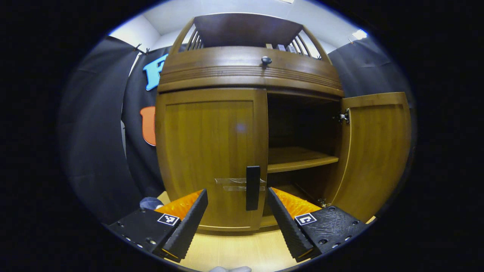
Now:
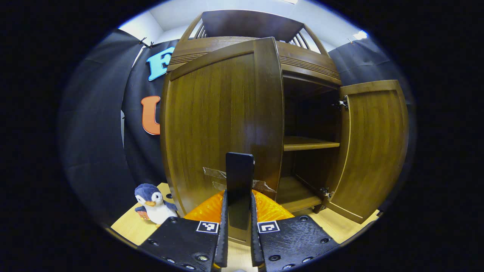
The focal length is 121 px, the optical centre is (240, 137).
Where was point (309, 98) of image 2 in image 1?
[309, 108]
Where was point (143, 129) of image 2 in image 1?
[144, 140]
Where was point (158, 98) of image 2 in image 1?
[155, 110]
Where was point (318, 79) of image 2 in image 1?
[317, 92]
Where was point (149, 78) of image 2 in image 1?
[147, 88]
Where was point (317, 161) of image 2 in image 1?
[315, 172]
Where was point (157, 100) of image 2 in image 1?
[155, 112]
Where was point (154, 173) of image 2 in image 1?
[157, 182]
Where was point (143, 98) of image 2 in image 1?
[142, 108]
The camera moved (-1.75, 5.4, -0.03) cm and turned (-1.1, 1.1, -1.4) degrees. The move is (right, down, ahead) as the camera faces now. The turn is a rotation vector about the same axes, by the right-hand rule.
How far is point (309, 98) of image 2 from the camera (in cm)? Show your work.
Same point in image 1: (309, 108)
Lens distortion: too large to triangulate
Depth by eye: about 46.6 cm
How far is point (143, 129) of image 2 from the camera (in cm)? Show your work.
Same point in image 1: (144, 140)
Lens distortion: too large to triangulate
Depth by eye: about 61.1 cm
